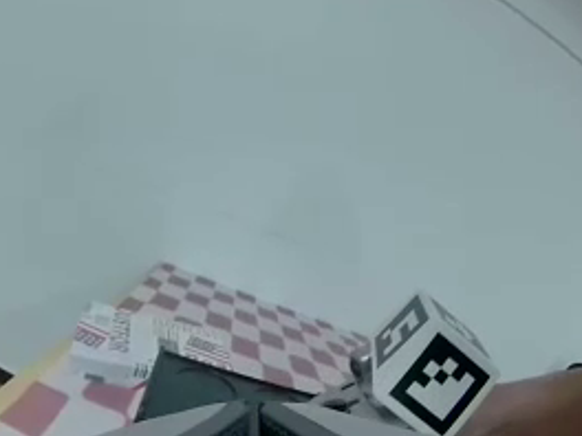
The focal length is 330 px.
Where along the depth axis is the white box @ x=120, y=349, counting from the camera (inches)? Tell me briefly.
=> The depth is 18.0 in.
